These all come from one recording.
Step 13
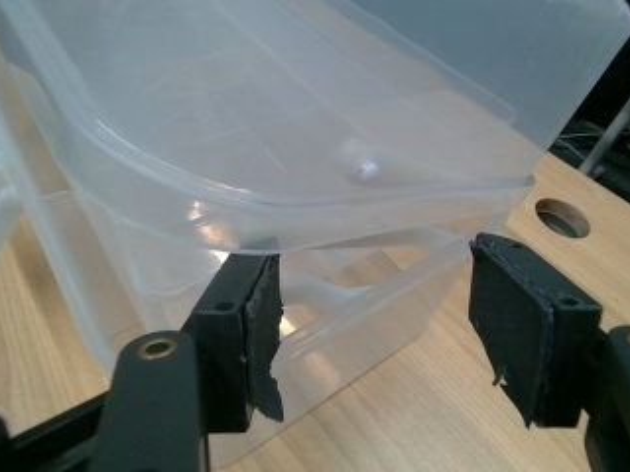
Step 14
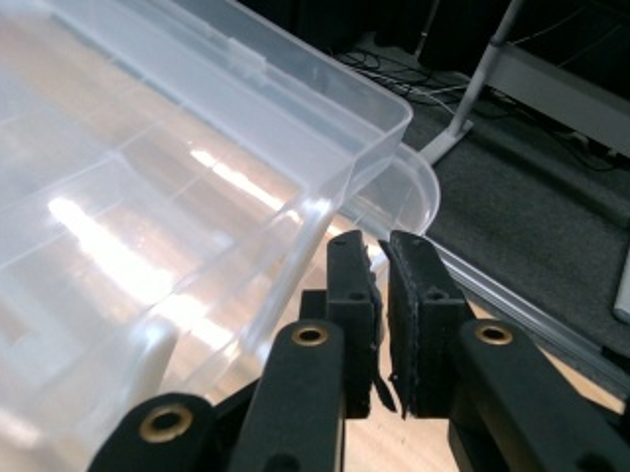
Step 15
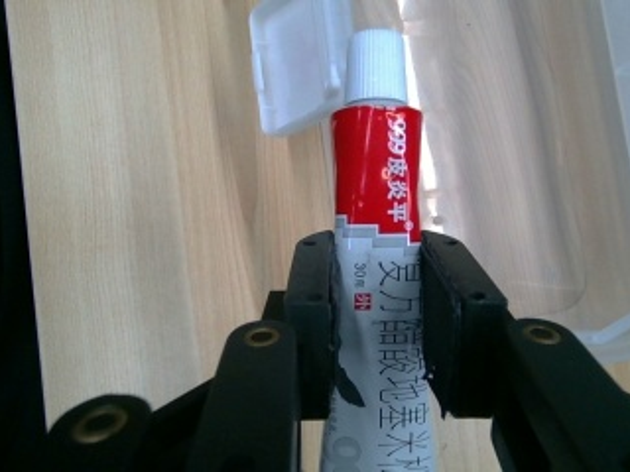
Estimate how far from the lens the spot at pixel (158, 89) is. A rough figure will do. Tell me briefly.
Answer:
That's 27 cm.
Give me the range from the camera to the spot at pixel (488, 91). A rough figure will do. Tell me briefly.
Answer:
29 cm or so.
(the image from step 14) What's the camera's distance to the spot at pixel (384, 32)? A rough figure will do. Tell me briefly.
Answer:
That's 198 cm.
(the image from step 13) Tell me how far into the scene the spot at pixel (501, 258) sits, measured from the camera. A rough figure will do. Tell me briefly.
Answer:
9 cm.
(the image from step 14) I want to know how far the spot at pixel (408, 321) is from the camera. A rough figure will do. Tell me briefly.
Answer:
About 8 cm from the camera.
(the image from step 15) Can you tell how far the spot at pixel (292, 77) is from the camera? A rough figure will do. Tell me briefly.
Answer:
Somewhere near 21 cm.
